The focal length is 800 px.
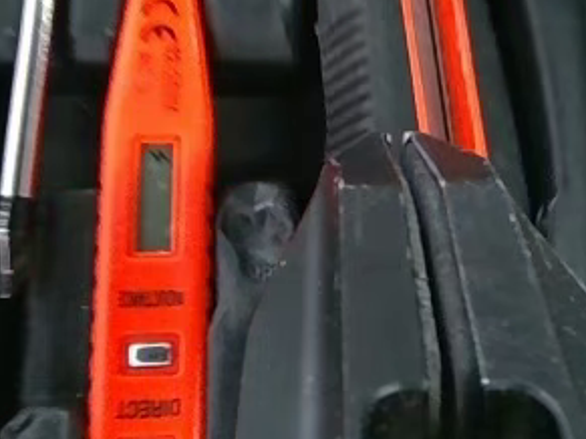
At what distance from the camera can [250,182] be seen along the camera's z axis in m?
0.131

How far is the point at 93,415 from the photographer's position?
115 mm

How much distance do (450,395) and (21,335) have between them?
0.082 m

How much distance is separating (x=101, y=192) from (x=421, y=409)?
0.075 metres

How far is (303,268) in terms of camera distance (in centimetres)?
7.2

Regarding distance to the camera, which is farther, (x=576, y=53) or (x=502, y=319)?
(x=576, y=53)

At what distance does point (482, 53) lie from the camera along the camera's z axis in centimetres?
13.0

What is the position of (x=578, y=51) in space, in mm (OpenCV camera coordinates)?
(48, -28, 129)

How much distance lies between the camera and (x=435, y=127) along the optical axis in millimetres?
116

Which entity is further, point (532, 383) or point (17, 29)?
point (17, 29)

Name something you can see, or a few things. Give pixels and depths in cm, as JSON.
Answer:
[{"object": "slim red tester screwdriver", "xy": [148, 240], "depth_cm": 12.1}]

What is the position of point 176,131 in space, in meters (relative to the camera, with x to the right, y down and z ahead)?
(-0.018, -0.014, 0.124)

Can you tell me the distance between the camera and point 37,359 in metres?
0.123

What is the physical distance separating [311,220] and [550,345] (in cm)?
2.5

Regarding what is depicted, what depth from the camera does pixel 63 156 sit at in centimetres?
13.0

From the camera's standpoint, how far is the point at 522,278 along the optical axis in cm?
6.7
